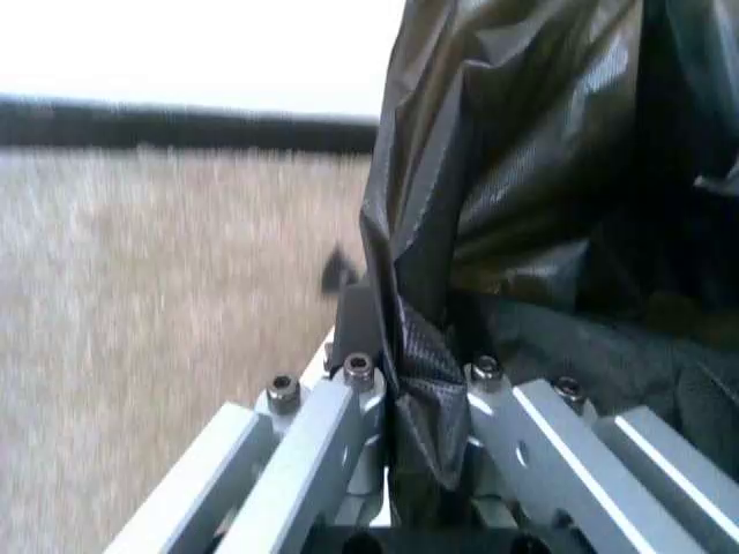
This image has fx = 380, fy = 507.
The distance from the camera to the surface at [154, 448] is 32.8 centimetres.
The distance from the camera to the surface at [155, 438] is 33.1 centimetres.
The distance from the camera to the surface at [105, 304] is 36.4 centimetres.
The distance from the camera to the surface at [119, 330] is 35.8 centimetres.
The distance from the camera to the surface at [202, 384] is 35.8 centimetres.
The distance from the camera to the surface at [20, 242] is 36.6 centimetres.
